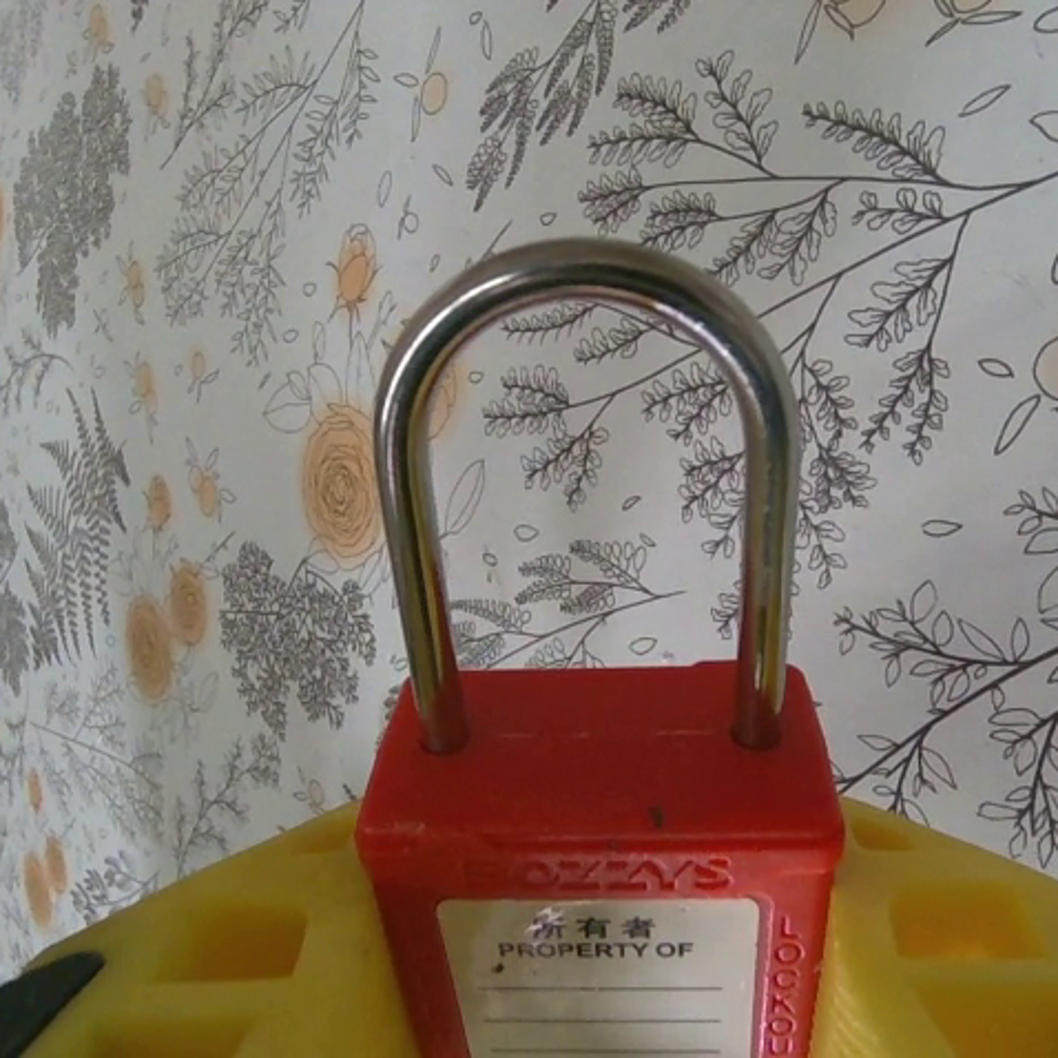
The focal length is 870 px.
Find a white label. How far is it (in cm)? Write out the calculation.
Location: (623, 979)
Endpoints: (454, 978), (753, 978)
Size in pixels = 753 - 454 = 299 px
True size: about 2.7 cm
Distance = focal length * true size / size in pixels = 870 * 2.7 / 299 = 7.9 cm
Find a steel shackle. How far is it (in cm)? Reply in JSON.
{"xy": [623, 273], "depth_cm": 6.0}
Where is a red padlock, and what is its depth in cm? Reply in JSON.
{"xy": [603, 864], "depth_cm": 7.1}
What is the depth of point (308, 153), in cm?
22.8
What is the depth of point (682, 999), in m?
0.078
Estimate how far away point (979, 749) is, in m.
0.126
